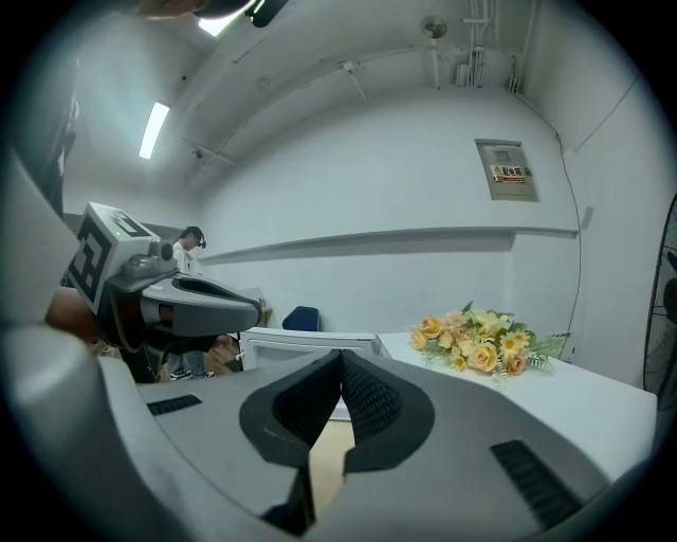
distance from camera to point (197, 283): 5.3 inches.
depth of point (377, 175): 46.5 inches.
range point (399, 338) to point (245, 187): 102.2 inches.
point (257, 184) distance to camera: 72.4 inches.
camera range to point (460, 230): 38.9 inches.
